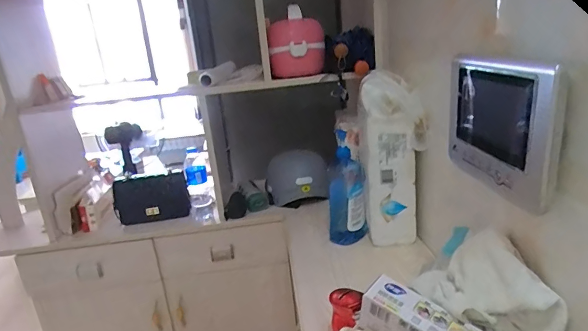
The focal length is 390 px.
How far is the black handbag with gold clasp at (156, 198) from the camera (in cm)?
124.7
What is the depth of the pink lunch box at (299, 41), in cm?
111.6
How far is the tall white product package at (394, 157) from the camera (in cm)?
92.2
